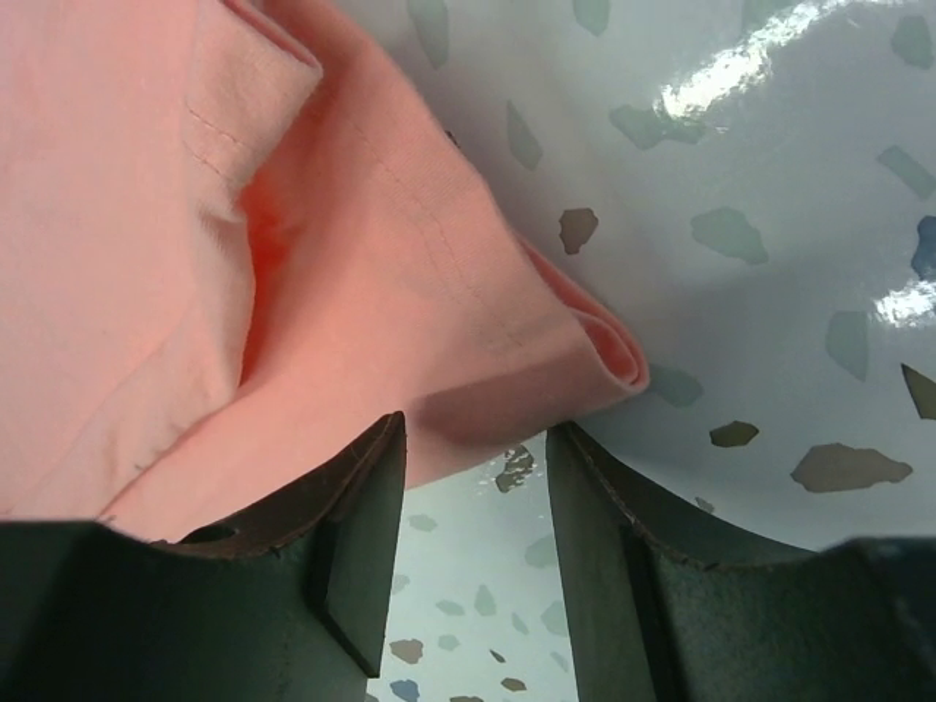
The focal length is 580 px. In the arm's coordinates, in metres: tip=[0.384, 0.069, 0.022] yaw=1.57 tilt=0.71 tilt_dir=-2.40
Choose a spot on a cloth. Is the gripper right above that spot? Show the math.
Cloth: pixel (268, 139)
Where the gripper would land: (484, 420)
Offset right in the image ≈ -0.030 m
Offset up in the image ≈ 0.070 m
Image right, in the arm's axes = (cos(yaw), sin(yaw)) = (cos(1.57), sin(1.57)) = (0.001, 1.000)
Image up, in the arm's axes = (-sin(yaw), cos(yaw)) = (-1.000, 0.001)
Move = offset right · image right + offset up · image up = -0.030 · (0.001, 1.000) + 0.070 · (-1.000, 0.001) = (-0.070, -0.030) m
Target = tip + move = (0.384, 0.069) + (-0.070, -0.030) = (0.314, 0.039) m
Distance to move = √((-0.070)² + (-0.030)²) = 0.076 m
Lined up (within 0.02 m)? 0.076 ≥ 0.02, so no
